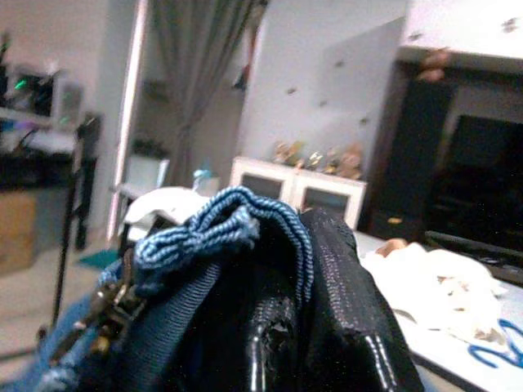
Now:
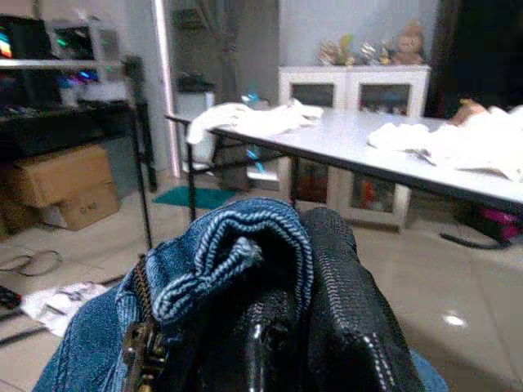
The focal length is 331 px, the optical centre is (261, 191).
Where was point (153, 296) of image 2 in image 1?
on the gripper
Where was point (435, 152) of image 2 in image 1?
hidden
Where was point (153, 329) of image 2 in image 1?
on the gripper
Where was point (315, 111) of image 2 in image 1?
hidden
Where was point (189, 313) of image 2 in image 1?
on the gripper
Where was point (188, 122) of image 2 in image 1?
[133, 199]
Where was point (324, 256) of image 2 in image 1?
on the gripper
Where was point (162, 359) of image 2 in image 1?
on the gripper
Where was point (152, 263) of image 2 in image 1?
on the gripper
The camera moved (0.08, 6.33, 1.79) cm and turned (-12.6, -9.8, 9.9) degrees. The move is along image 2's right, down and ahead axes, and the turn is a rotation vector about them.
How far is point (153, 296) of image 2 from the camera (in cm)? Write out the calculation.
Match in image 1: it moves with the camera, so can't triangulate
Depth by eye ~ 6.3 cm
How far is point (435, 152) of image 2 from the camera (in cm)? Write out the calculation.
Match in image 1: hidden, so can't triangulate
Depth by eye ~ 58.6 cm
